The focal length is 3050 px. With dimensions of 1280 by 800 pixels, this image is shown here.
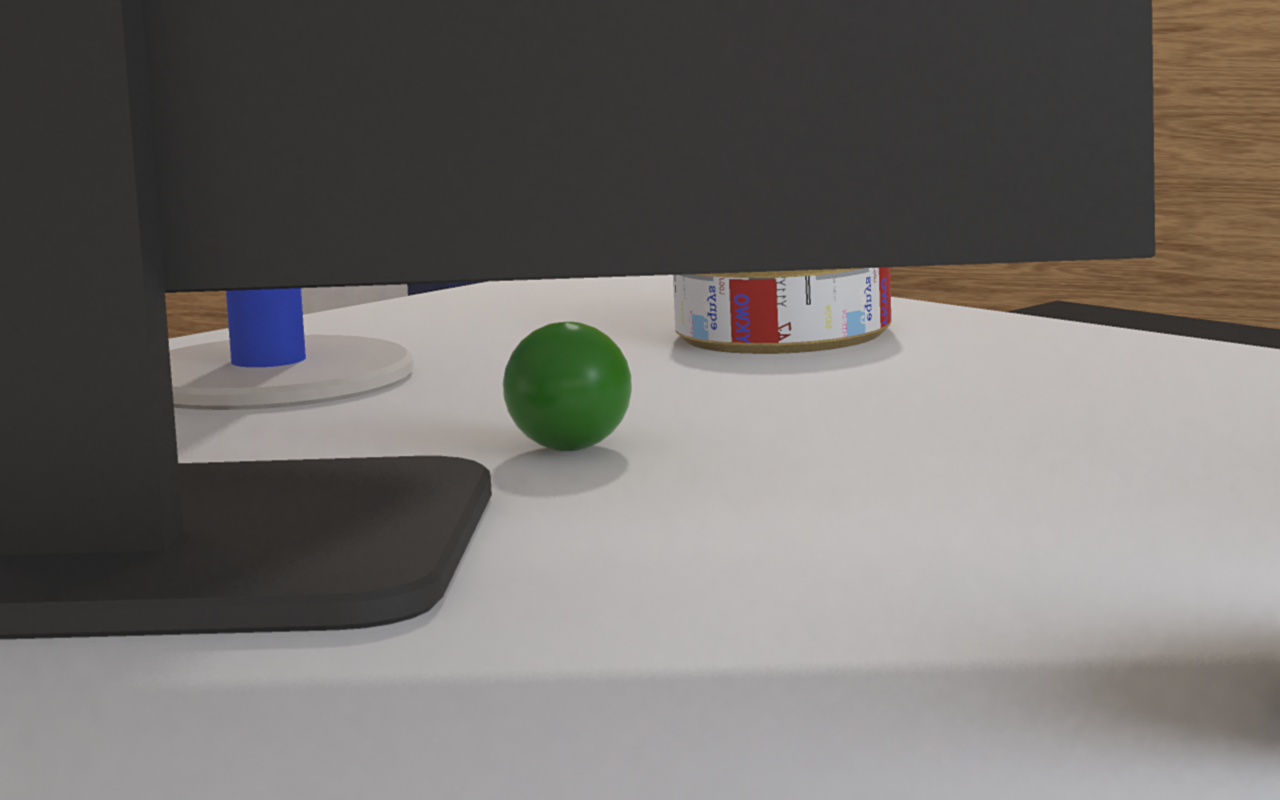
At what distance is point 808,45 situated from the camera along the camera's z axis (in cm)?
84.9

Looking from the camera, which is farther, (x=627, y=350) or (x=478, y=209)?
(x=627, y=350)

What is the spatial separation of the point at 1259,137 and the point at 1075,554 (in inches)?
115.77

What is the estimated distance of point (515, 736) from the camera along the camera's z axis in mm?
713

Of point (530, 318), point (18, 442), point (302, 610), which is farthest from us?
point (530, 318)

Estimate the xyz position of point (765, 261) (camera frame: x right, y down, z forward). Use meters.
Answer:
(0.035, -0.039, 0.863)

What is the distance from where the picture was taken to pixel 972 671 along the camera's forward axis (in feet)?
2.450

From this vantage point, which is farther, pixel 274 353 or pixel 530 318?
pixel 530 318

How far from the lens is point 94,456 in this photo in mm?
859

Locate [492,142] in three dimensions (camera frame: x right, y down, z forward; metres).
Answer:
(-0.042, -0.073, 0.861)

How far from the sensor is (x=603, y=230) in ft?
2.834

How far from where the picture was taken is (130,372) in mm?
854

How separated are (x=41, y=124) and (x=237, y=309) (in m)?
0.304

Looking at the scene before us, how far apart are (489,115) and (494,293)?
0.475 meters

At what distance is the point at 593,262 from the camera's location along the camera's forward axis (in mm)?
866

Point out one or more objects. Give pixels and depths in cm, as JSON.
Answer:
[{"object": "can", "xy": [782, 309], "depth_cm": 115.6}]

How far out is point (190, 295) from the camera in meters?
4.676

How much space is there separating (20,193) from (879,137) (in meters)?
0.239
